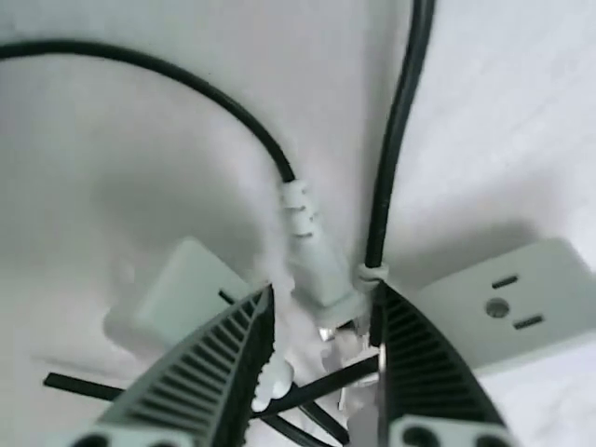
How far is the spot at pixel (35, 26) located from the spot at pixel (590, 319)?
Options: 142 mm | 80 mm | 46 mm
142 mm
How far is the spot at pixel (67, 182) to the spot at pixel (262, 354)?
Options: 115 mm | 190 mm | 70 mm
70 mm
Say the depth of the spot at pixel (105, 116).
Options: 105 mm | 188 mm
105 mm
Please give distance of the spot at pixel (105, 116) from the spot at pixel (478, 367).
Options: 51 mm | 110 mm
110 mm
